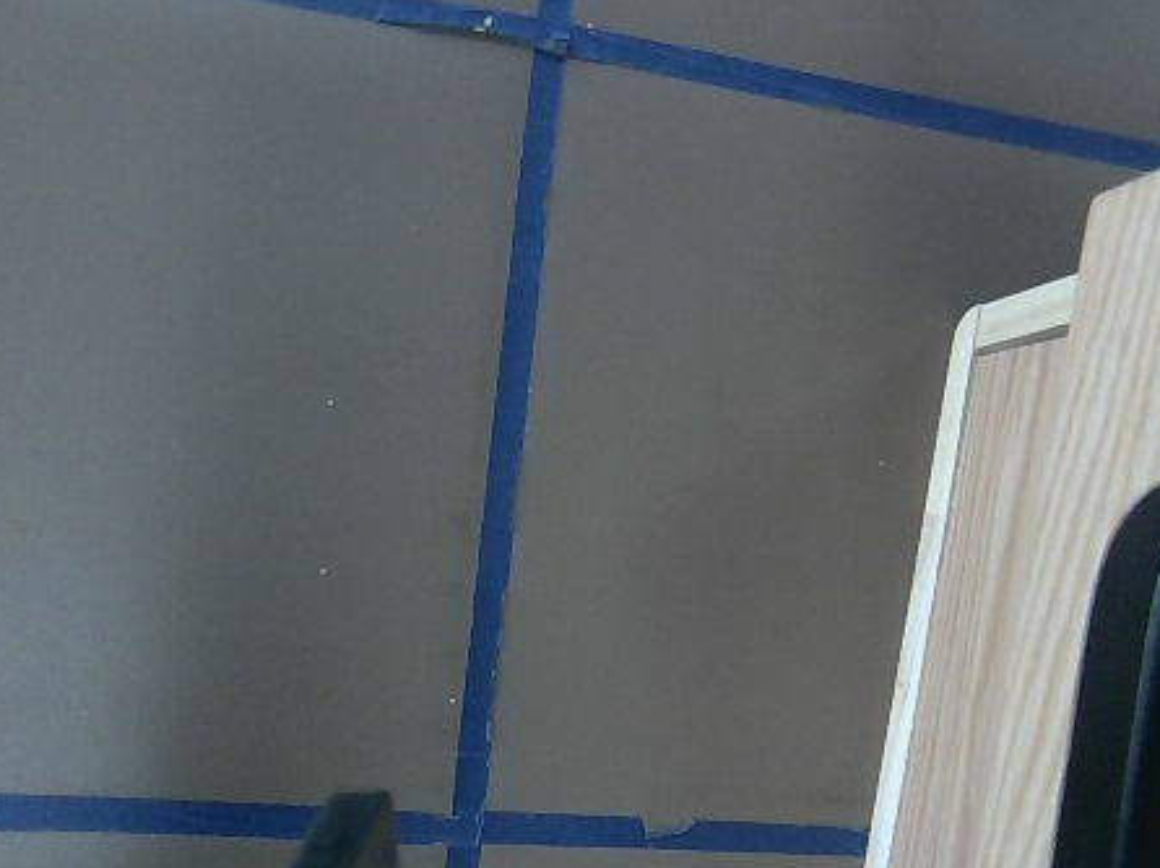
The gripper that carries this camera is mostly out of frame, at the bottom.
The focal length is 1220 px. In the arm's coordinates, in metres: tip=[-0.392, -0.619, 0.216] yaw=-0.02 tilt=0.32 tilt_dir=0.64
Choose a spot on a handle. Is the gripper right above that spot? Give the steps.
Handle: at (1109, 827)
Where the gripper would land: (543, 656)
Gap right in the picture ≈ 0.029 m
Gap up in the picture ≈ 0.007 m (measured in the arm's xy plane; from this camera angle, the point appears below the landing spot)
Picture right, in the arm's axes = (cos(yaw), sin(yaw)) = (cos(-0.02), sin(-0.02)) = (1.000, -0.020)
Picture up, in the arm's axes = (-sin(yaw), cos(yaw)) = (0.020, 1.000)
Move = gap right * picture right + gap up * picture up = 0.029 * (1.000, -0.020) + 0.007 * (0.020, 1.000) = (0.029, 0.006) m
Goal = tip + move = (-0.392, -0.619) + (0.029, 0.006) = (-0.363, -0.613) m
Distance to move = sqrt(0.029^2 + 0.006^2) = 0.030 m
Lined up (within 0.02 m)? 0.030 >= 0.02, so no
